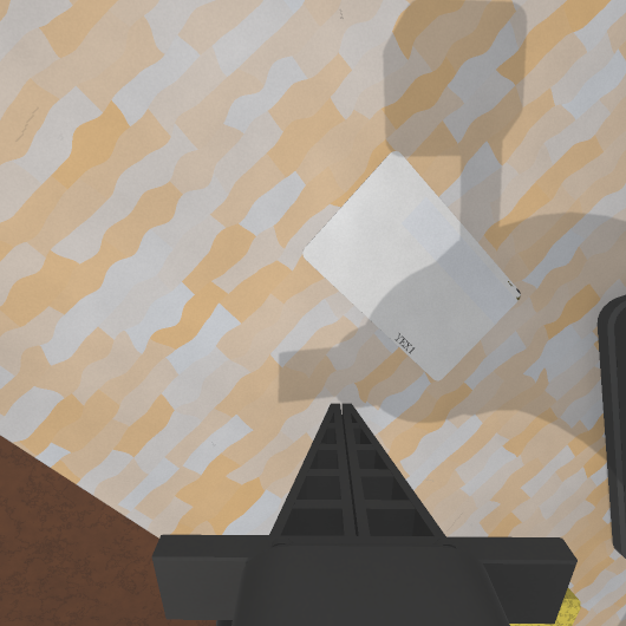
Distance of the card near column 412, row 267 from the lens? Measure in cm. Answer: Depth: 14.8 centimeters.
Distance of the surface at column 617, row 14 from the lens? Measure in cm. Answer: Depth: 13.8 centimeters.
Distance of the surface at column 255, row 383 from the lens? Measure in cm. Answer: Depth: 14.9 centimeters.
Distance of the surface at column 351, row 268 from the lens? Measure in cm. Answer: Depth: 14.3 centimeters.
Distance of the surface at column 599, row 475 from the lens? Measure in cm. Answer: Depth: 19.3 centimeters.
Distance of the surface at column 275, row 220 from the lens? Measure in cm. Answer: Depth: 13.5 centimeters.
